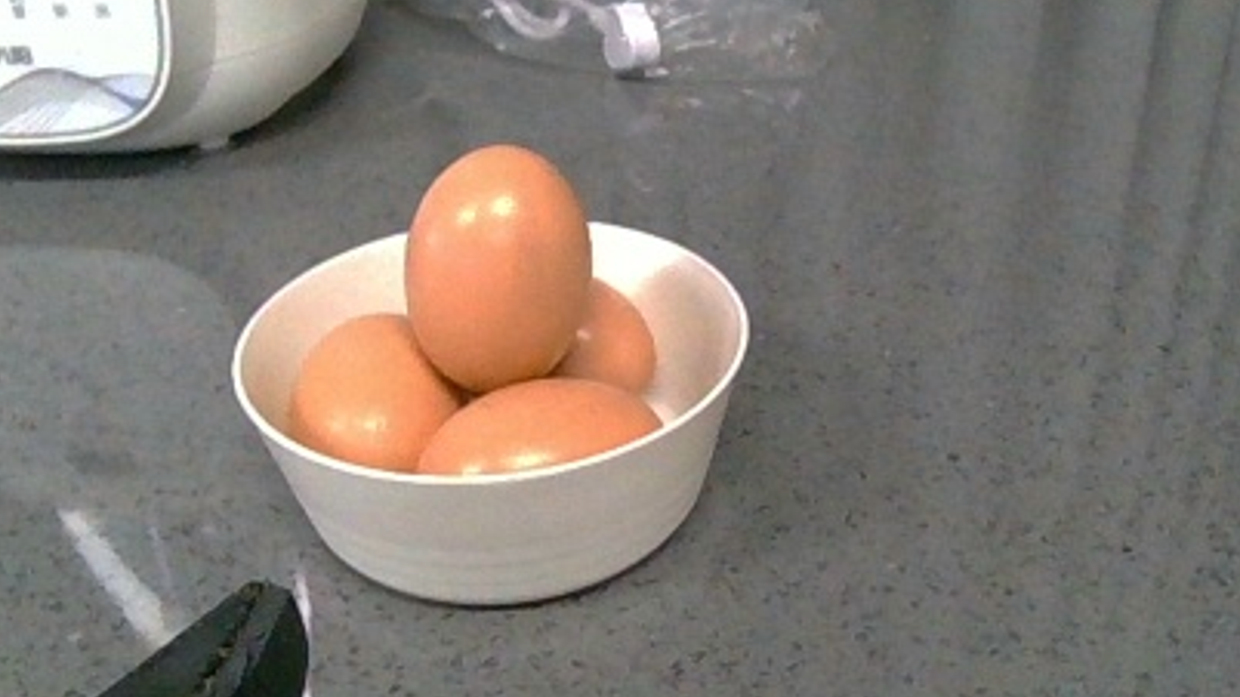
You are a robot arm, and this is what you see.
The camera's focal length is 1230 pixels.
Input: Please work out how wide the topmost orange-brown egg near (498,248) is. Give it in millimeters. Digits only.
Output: 41
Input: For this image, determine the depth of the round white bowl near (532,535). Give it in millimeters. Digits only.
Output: 250
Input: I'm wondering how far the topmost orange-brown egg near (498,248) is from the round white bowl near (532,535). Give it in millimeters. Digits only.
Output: 61
